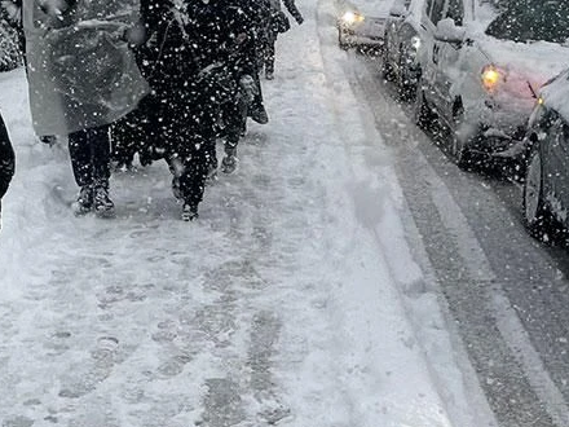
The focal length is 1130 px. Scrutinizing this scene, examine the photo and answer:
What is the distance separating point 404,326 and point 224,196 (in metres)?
3.35

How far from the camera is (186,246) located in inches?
282

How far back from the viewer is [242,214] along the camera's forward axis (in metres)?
8.11

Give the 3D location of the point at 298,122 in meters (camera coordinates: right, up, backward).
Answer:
(0.16, 1.00, -12.56)

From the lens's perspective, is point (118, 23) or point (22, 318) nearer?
point (22, 318)

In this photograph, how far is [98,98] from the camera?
7505 mm

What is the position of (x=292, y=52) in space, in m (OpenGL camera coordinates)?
(0.16, 2.88, -20.45)

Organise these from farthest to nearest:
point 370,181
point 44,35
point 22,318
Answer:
point 370,181 → point 44,35 → point 22,318

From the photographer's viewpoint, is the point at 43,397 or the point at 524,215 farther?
the point at 524,215

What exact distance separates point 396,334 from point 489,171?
16.6 ft

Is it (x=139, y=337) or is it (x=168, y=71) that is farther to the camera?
(x=168, y=71)

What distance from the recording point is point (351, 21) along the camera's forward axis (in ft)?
70.6

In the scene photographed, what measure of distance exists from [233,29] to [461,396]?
4.02 metres

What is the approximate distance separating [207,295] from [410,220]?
2.52m

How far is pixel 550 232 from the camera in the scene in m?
7.85

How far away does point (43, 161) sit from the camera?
8868mm

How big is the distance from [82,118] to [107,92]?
0.79 feet

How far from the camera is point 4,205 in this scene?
7.08 meters

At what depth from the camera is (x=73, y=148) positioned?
7.71 m

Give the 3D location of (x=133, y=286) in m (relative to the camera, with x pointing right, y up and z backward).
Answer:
(-0.82, -0.40, -6.22)

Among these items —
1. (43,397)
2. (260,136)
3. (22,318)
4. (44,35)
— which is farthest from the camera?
(260,136)

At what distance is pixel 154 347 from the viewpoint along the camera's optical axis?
5.27 meters

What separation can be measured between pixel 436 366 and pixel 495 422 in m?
0.63
